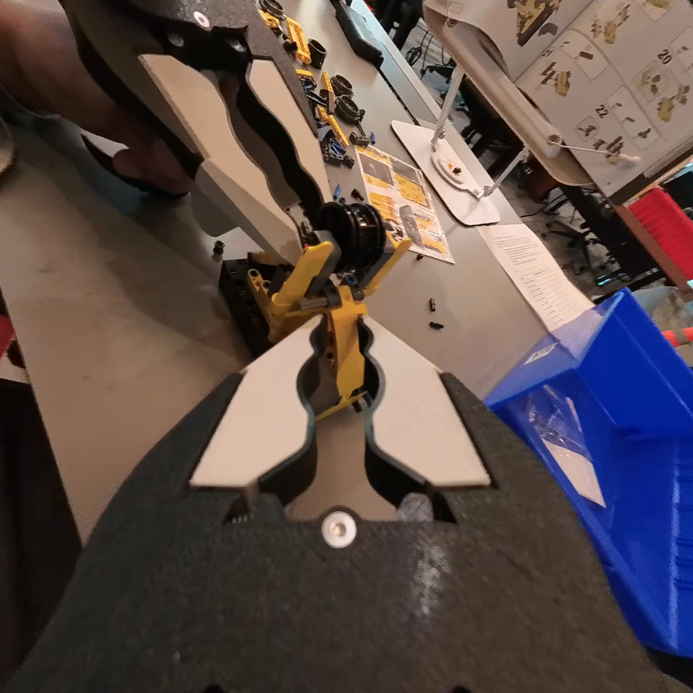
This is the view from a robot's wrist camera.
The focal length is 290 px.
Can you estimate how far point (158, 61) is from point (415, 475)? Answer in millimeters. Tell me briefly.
My estimate is 174 mm.

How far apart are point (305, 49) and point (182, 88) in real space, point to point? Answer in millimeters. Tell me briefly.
Just about 435 mm.

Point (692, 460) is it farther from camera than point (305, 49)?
no

